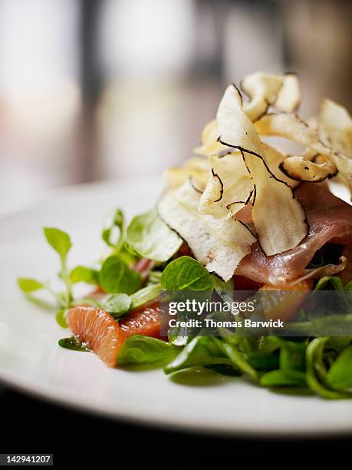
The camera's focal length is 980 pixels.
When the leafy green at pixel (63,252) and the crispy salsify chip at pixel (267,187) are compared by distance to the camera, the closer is the crispy salsify chip.
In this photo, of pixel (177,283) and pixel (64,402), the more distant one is pixel (177,283).
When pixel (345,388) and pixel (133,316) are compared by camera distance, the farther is pixel (133,316).
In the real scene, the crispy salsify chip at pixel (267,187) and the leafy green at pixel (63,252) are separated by 128 millimeters, point to point.
